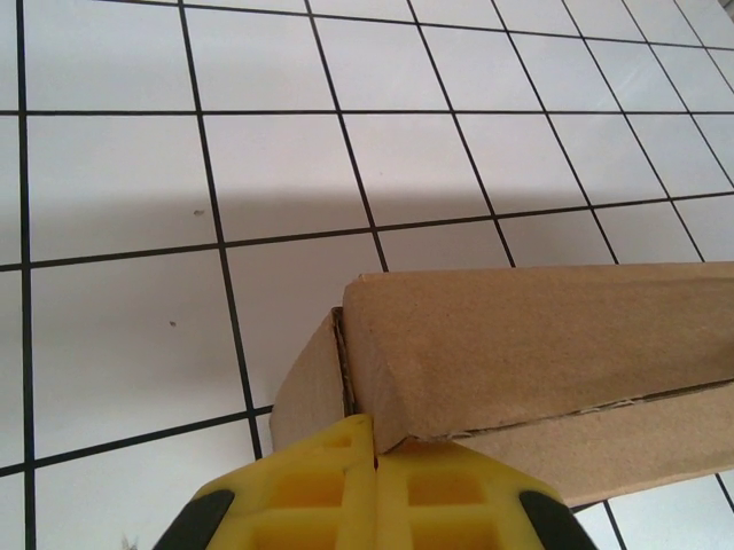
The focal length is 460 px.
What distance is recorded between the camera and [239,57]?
1.084 feet

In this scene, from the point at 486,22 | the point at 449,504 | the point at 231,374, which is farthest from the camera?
the point at 486,22

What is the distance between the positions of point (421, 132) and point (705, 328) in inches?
10.48

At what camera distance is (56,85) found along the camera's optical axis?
280mm

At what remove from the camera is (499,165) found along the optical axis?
36.6 centimetres

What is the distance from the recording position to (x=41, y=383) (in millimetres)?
217

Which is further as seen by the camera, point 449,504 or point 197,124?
point 197,124

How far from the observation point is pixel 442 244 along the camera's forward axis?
319mm

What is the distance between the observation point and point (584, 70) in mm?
455

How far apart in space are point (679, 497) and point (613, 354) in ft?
0.87

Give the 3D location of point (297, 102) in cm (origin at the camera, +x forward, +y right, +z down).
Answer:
(33.1, -4.9, -12.8)

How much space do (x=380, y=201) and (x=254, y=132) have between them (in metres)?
0.10

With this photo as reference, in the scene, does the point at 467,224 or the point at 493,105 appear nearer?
the point at 467,224

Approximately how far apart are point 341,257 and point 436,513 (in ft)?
0.78

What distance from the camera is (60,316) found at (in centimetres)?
23.1

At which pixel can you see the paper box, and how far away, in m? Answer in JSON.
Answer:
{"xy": [539, 344], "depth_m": 0.107}

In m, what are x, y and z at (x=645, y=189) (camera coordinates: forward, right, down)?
(0.409, 0.255, -0.080)

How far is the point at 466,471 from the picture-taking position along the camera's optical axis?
0.07 meters
